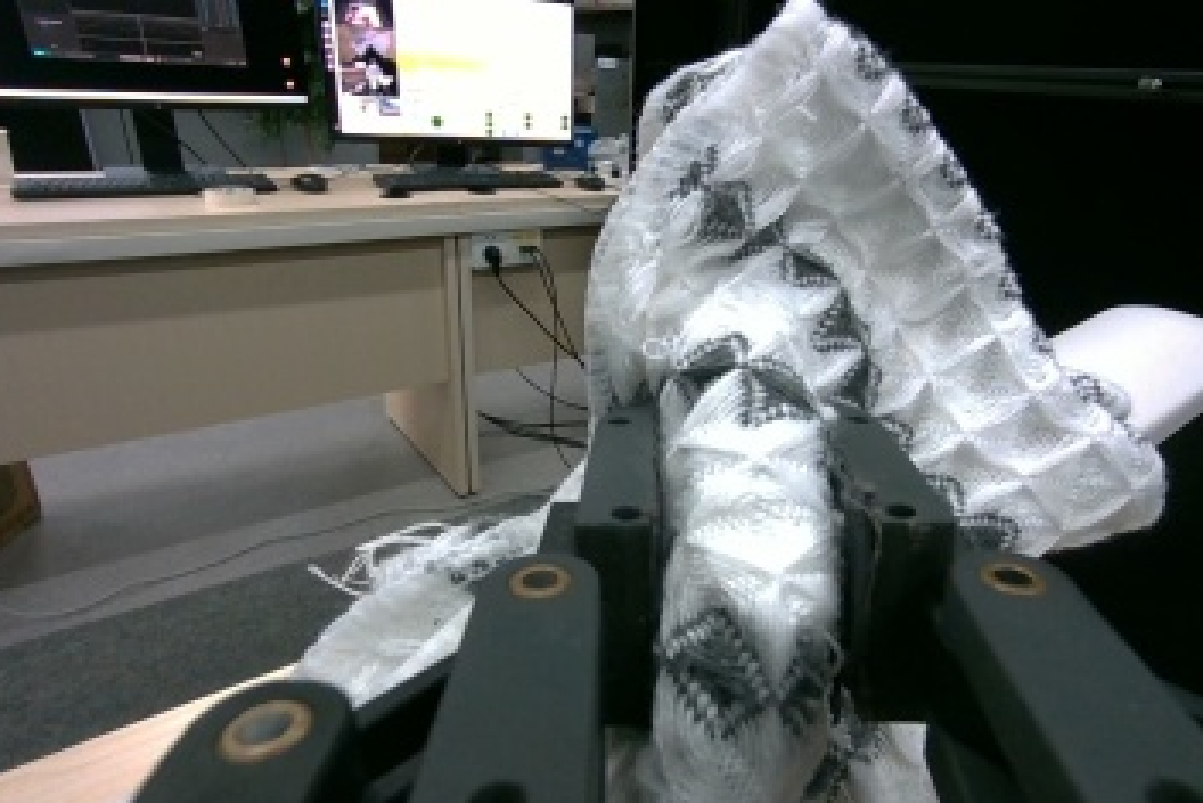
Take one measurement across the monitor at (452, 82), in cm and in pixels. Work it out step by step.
Actual size: about 58.4 cm
Edges: (326, 82), (572, 82)
Apparent size = 572 - 326 = 246 px
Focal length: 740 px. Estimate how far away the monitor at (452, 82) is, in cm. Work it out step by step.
Depth = focal length * actual size / apparent size = 740 * 58.4 / 246 = 175.7 cm
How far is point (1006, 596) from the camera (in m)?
0.069
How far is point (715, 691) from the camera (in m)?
0.072
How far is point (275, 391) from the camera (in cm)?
150.8
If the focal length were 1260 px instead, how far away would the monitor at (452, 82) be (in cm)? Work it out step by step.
Depth = focal length * actual size / apparent size = 1260 * 58.4 / 246 = 299.1 cm
